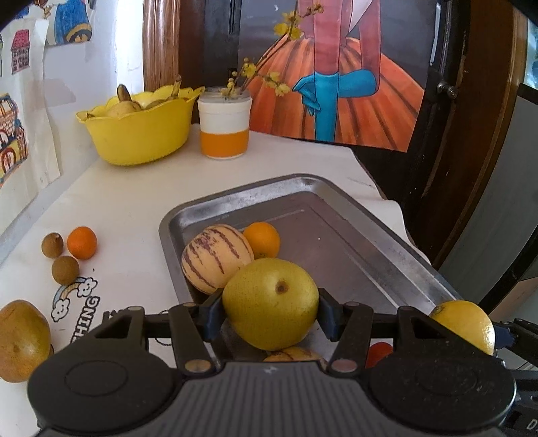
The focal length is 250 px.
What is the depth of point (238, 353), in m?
0.152
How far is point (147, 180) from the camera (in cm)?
31.2
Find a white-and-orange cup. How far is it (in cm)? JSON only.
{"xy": [225, 117], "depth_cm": 32.4}
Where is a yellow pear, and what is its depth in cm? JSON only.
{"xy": [269, 301], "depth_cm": 11.3}
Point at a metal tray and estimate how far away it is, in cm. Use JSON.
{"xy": [352, 255], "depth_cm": 22.6}
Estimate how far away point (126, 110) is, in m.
0.268
